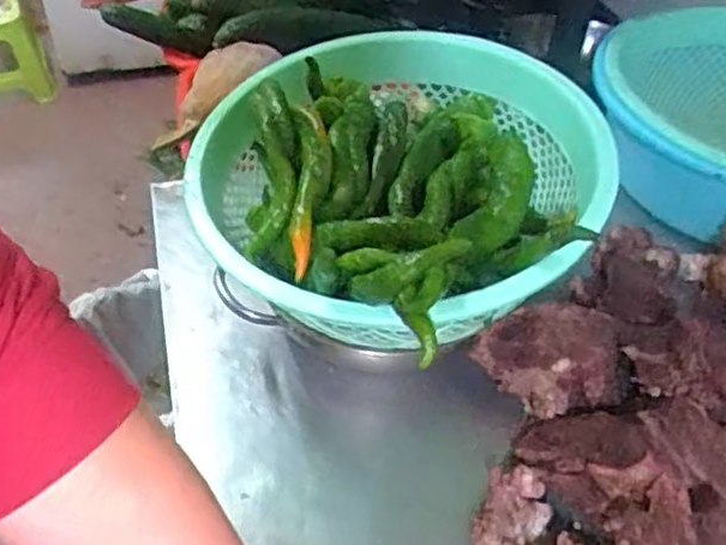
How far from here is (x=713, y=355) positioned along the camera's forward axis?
622 mm

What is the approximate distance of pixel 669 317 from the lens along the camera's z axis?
658 mm

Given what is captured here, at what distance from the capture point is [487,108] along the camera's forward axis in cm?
70.7

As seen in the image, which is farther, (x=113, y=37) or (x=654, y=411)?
(x=113, y=37)

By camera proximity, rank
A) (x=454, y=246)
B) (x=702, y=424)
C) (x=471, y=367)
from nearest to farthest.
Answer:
(x=454, y=246), (x=702, y=424), (x=471, y=367)

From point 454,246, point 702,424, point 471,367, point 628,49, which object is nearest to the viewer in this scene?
point 454,246

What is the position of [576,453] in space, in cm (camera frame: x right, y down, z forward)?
(15.2, 12.8, 56.0)

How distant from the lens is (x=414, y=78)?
0.718 metres

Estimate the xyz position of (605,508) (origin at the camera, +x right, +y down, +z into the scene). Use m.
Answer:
(0.164, 0.160, 0.534)

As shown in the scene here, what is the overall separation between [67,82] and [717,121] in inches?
81.85

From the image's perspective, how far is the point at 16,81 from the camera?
230.0 cm

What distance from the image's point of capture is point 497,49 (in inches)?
26.90

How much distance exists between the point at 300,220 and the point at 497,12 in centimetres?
110.6

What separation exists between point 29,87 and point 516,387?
209.2cm

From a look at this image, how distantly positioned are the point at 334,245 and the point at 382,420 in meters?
0.169

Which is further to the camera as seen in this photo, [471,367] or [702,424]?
[471,367]

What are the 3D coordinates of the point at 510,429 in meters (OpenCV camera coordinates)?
(0.116, 0.123, 0.617)

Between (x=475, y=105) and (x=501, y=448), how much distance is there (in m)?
0.309

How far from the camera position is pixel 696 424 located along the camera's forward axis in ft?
1.912

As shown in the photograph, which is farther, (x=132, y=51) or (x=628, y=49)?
(x=132, y=51)

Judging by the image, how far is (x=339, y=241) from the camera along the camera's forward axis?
1.761 feet

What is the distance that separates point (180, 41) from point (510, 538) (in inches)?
30.73

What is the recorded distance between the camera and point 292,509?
0.577 metres
